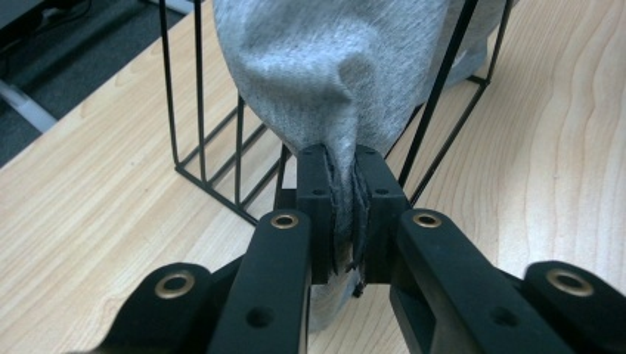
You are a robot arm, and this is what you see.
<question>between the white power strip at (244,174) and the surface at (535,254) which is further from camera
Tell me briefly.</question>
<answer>I can't find the white power strip in this picture.</answer>
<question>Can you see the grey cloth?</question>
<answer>Yes.</answer>
